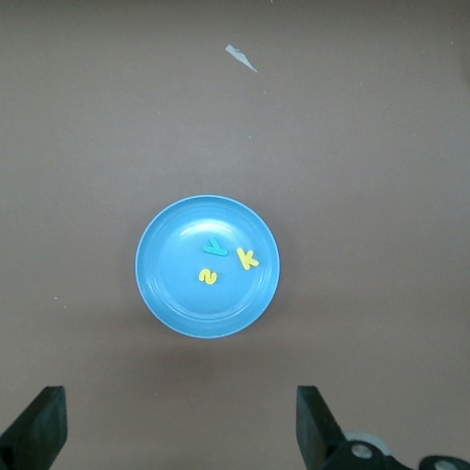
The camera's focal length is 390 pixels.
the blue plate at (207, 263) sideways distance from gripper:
Right: 1.0 cm
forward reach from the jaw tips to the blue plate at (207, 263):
39.0 cm
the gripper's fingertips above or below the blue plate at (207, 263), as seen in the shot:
Below
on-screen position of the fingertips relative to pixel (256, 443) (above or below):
Above
